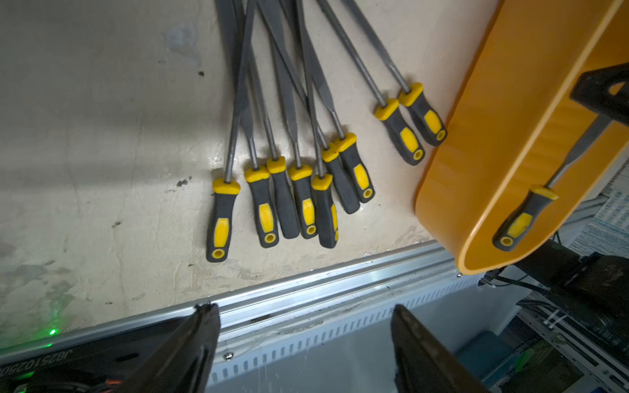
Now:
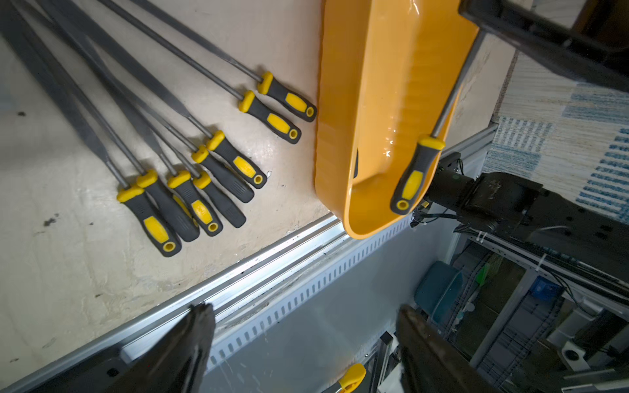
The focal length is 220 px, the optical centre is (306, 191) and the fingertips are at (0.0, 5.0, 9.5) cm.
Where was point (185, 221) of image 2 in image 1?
[292, 217]
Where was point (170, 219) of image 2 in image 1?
[281, 211]
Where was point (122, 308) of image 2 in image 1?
[204, 284]
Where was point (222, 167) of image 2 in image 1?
[344, 172]
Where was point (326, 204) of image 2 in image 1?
[430, 230]
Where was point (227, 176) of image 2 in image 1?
[345, 182]
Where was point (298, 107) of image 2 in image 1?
[433, 127]
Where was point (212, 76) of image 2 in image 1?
[367, 76]
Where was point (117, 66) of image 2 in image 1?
[292, 45]
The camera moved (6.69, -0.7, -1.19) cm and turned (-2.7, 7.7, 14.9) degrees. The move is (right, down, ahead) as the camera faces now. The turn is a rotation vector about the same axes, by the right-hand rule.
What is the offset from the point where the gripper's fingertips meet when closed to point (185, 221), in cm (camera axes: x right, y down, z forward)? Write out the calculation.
Same point in image 1: (292, 217)
Lens distortion: small
Corrected for the turn = (292, 217) rotated by (2.7, -7.7, -14.9) degrees = (268, 214)
Disparity in x = 268 − 185 = 83 px
Pixels from centre = 268 − 306 = -38 px
Depth = (focal length × move right − pixels from centre × move ahead) / disparity = (220 × 6.69 − (-38) × (-1.19)) / 83 = (1471.8 − 45.22) / 83 = 1426.58 / 83 = 17.2 cm
Right of the camera = (x − centre x) × depth / focal length = (185 − 306) × 17.2 / 220 = -9.5 cm
Down from the camera = (y − centre y) × depth / focal length = (221 − 191) × 17.2 / 220 = 2.3 cm
From the fingertips = (right, down, depth) − fingertips = (-9.5, 2.3, 17.2) − (0.0, 5.0, 9.5) = (-9.5, -2.7, 7.7) cm
Is that point where the fingertips would close? no
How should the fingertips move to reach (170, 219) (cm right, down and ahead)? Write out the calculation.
Same point in image 1: (281, 211)
Lens distortion: small
Corrected for the turn = (281, 211) rotated by (2.7, -7.7, -14.9) degrees = (256, 211)
Disparity in x = 256 − 170 = 86 px
Pixels from centre = 256 − 306 = -50 px
Depth = (focal length × move right − pixels from centre × move ahead) / disparity = (220 × 6.69 − (-50) × (-1.19)) / 86 = (1471.8 − 59.5) / 86 = 1412.3 / 86 = 16.4 cm
Right of the camera ≈ -10.1 cm
Down from the camera ≈ 1.9 cm
From the fingertips = (right, down, depth) − fingertips = (-10.1, 1.9, 16.4) − (0.0, 5.0, 9.5) = (-10.1, -3.1, 6.9) cm
Is that point where the fingertips would close? no
